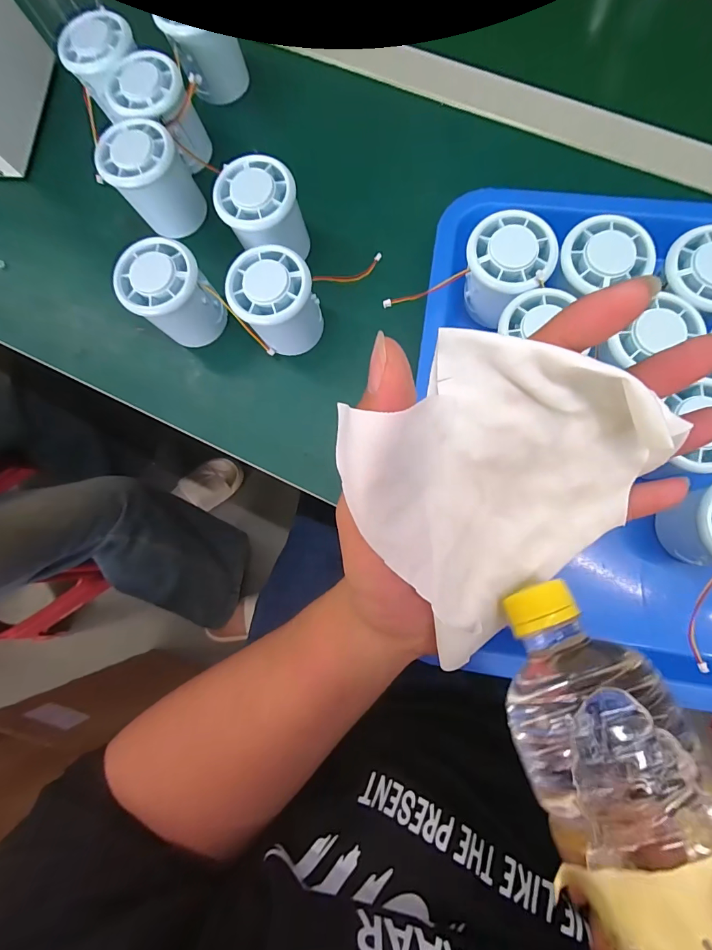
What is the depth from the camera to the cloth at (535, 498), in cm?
16.2
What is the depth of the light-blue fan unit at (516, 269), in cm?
28.0
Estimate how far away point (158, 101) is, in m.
0.296
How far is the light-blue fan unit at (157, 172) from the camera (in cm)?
31.8
